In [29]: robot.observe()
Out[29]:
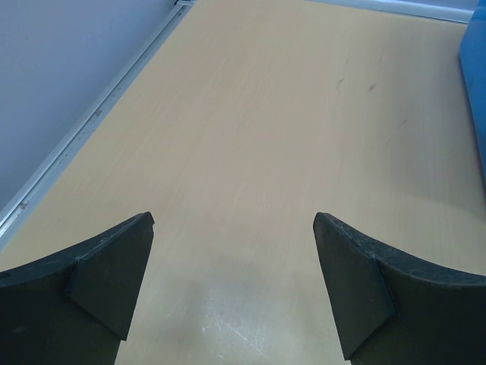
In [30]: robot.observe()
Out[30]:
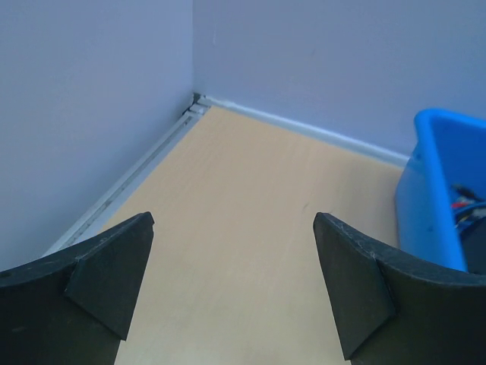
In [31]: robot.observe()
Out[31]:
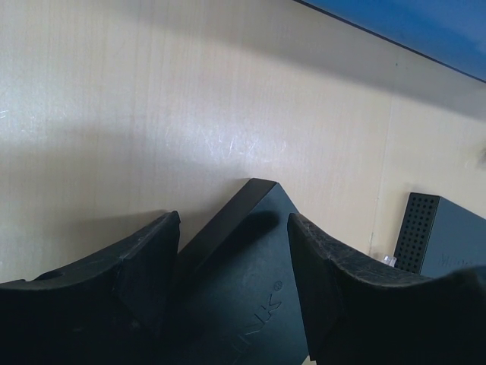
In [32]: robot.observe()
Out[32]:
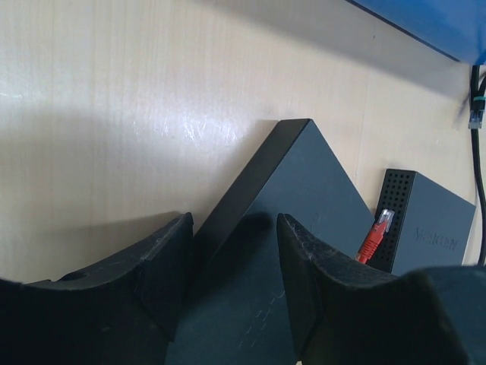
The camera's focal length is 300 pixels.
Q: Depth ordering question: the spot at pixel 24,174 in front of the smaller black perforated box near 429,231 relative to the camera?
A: yes
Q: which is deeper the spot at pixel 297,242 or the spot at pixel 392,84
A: The spot at pixel 392,84, by depth.
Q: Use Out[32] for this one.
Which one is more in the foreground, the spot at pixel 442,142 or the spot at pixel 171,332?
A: Looks like the spot at pixel 171,332.
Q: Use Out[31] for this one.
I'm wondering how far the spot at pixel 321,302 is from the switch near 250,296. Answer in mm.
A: They're about 61 mm apart.
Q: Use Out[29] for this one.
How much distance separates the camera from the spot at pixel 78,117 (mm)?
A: Estimated at 335 mm.
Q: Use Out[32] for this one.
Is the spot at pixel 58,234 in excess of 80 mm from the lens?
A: yes
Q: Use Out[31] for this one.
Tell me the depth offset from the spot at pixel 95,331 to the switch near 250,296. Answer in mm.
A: Roughly 77 mm farther from the camera.
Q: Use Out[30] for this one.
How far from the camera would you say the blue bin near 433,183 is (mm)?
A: Around 290 mm.
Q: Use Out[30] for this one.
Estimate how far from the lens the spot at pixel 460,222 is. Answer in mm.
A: About 375 mm from the camera.
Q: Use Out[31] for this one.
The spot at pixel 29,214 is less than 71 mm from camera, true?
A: no
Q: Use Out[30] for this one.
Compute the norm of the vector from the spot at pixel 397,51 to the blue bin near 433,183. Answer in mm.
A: Best guess: 231 mm.
